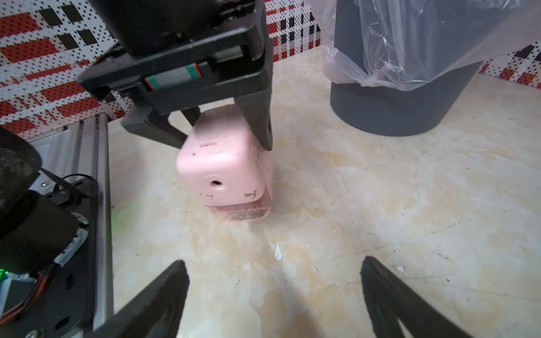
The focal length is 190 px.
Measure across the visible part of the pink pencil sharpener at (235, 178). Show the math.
Actual size ≈ 9.3 cm
Edges: (196, 122), (262, 217)
Apparent size = √((262 - 196)² + (217 - 122)²) = 116 px
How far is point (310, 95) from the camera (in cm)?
40.9
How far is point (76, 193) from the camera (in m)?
0.250
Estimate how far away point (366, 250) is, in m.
0.195
